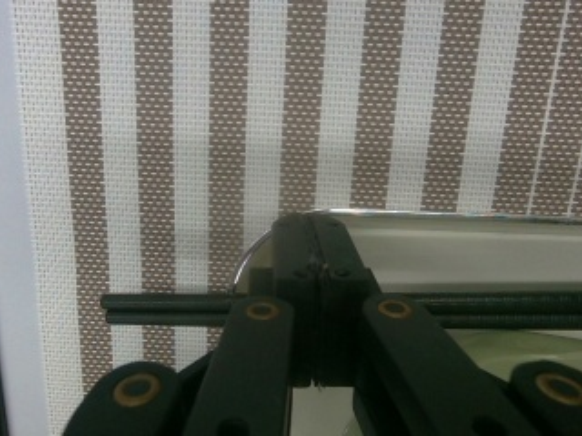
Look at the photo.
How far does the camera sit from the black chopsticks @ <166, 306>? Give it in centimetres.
9.5 centimetres.

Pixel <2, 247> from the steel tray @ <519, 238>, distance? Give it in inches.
6.7 inches.

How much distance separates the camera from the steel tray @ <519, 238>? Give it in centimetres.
12.9 centimetres.

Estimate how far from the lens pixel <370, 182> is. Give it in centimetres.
12.6 centimetres.

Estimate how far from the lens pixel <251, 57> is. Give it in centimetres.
11.7 centimetres.

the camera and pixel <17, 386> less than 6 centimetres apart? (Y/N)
N.

